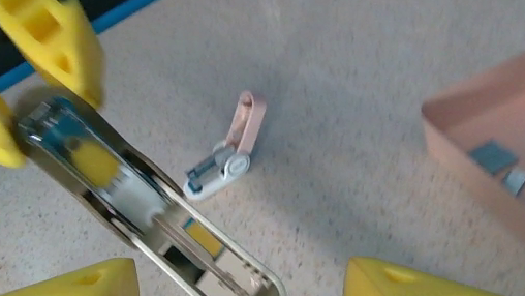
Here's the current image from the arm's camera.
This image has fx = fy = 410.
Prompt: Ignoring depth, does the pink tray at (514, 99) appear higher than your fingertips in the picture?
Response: yes

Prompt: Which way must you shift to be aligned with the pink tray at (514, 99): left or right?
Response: right

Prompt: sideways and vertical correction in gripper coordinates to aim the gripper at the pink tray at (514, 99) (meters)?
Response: 0.242 meters right; 0.061 meters down

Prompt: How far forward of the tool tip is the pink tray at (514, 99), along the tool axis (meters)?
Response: approximately 0.257 meters

